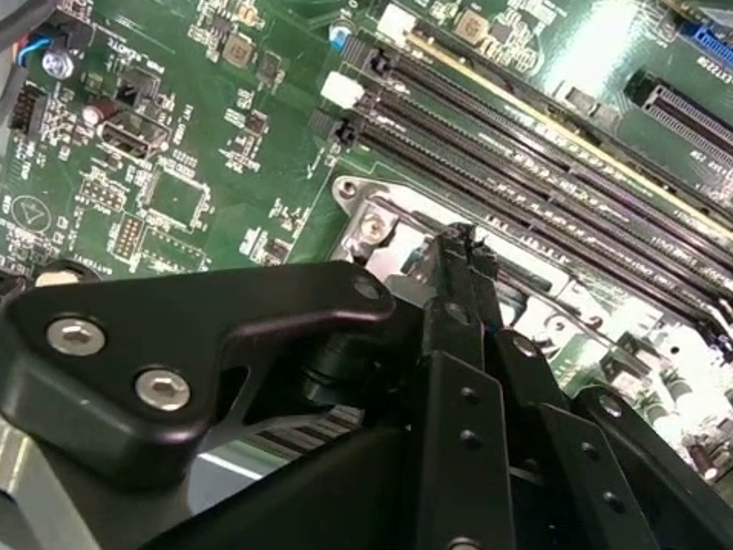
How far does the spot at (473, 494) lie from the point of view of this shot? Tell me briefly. From where the picture was taken, the spot at (473, 494) is about 71 mm away.
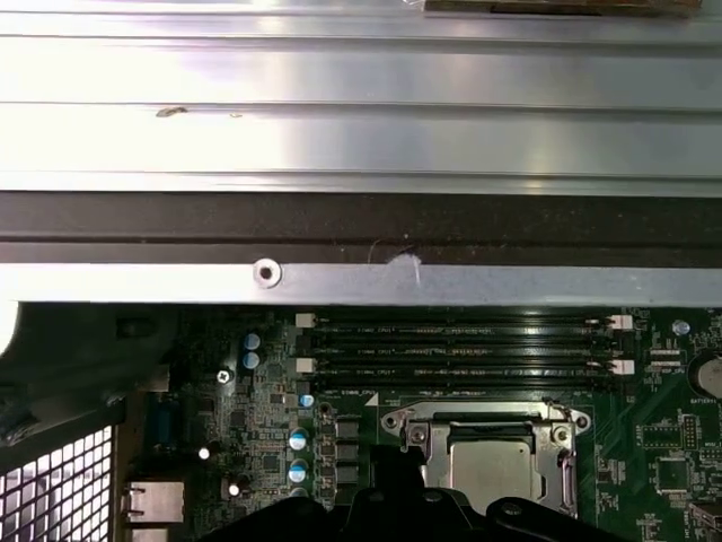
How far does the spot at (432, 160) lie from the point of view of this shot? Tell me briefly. From where the picture was taken, the spot at (432, 160) is about 262 mm away.
